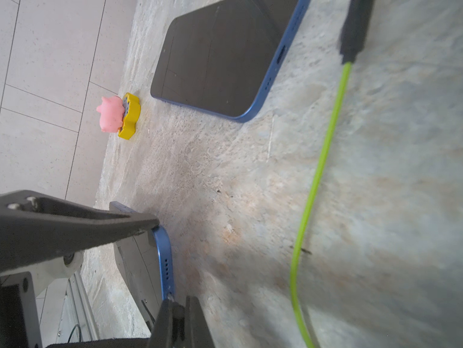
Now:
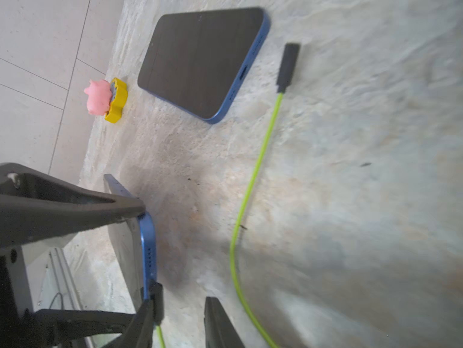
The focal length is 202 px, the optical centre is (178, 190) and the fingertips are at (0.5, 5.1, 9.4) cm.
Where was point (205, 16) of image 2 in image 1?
[223, 6]
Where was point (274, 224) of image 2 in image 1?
[357, 246]
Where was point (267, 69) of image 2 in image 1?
[314, 44]
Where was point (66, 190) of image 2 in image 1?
[81, 210]
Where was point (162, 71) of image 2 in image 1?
[178, 75]
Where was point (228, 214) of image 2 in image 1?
[279, 232]
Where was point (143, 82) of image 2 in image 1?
[156, 92]
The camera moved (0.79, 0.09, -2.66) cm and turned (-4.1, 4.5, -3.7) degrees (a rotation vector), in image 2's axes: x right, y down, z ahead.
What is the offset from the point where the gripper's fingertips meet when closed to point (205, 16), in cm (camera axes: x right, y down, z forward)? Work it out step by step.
In image 1: (223, 6)
Lens distortion: small
Corrected for the turn = (223, 6) rotated by (4.1, -4.5, 3.7) degrees = (222, -16)
Parallax in y = -16 − 16 = -32 px
Pixels from centre = -16 − 190 = -206 px
Depth = (focal length × move down − pixels from centre × move ahead) ÷ parallax = (202 × 0.09 − (-206) × (-2.66)) ÷ (-32) = (18.18 − 547.96) ÷ (-32) = -529.78 ÷ (-32) = 16.6 cm
Right of the camera ≈ 2.2 cm
Down from the camera ≈ -13.3 cm
Offset = (right, down, depth) − fingertips = (2.2, -13.3, 16.6) − (0.5, 5.1, 9.4) = (1.7, -18.4, 7.2) cm
Between the fingers? no
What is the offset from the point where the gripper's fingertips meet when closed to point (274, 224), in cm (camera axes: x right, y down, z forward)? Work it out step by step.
In image 1: (357, 246)
Lens distortion: small
Corrected for the turn = (357, 246) rotated by (4.1, -4.5, 3.7) degrees = (325, 238)
Parallax in x = 325 − 274 = 51 px
Pixels from centre = 325 − 178 = 147 px
Depth = (focal length × move right − pixels from centre × move ahead) ÷ parallax = (202 × 0.79 − 147 × (-2.66)) ÷ 51 = (159.58 − (-391.02)) ÷ 51 = 550.6 ÷ 51 = 10.8 cm
Right of the camera = (x − centre x) × depth ÷ focal length = (274 − 178) × 10.8 ÷ 202 = 5.1 cm
Down from the camera = (y − centre y) × depth ÷ focal length = (224 − 190) × 10.8 ÷ 202 = 1.8 cm
Offset = (right, down, depth) − fingertips = (5.1, 1.8, 10.8) − (0.5, 5.1, 9.4) = (4.6, -3.3, 1.4) cm
Between the fingers? no
